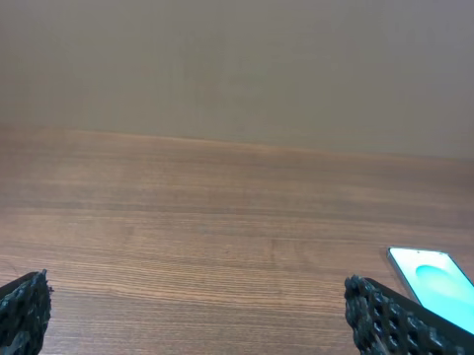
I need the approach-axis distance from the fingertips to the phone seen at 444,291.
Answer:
roughly 16.8 cm
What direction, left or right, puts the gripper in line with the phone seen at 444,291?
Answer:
right
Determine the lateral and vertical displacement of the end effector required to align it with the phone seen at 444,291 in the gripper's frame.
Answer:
right by 24.4 cm and down by 17.2 cm
